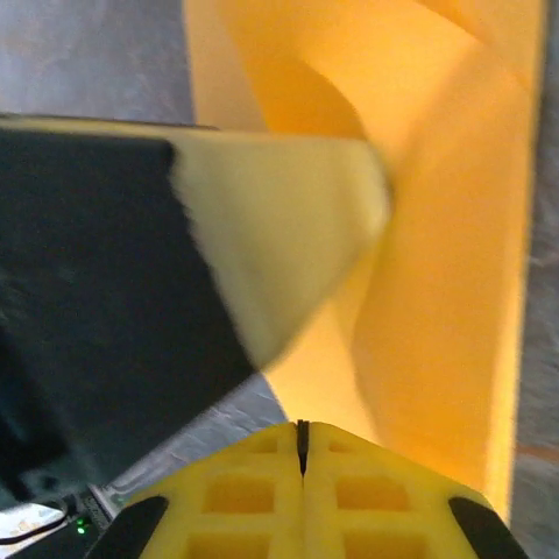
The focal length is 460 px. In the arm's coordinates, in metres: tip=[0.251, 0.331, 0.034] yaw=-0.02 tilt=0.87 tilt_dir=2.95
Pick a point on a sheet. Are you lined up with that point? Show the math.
Sheet: at (454, 233)
Going straight down, the gripper lands at: (365, 414)
Error right in the image ≈ 0.018 m
Error up in the image ≈ 0.045 m
Image right, in the arm's axes = (cos(yaw), sin(yaw)) = (cos(-0.02), sin(-0.02)) = (1.000, -0.020)
Image up, in the arm's axes = (-sin(yaw), cos(yaw)) = (0.020, 1.000)
Move = error right · image right + error up · image up = 0.018 · (1.000, -0.020) + 0.045 · (0.020, 1.000) = (0.019, 0.045) m
New position = tip + move = (0.251, 0.331) + (0.019, 0.045) = (0.270, 0.376) m
Length of the move = √(0.019² + 0.045²) = 0.049 m
Lined up (within 0.02 m)? 0.049 ≥ 0.02, so no
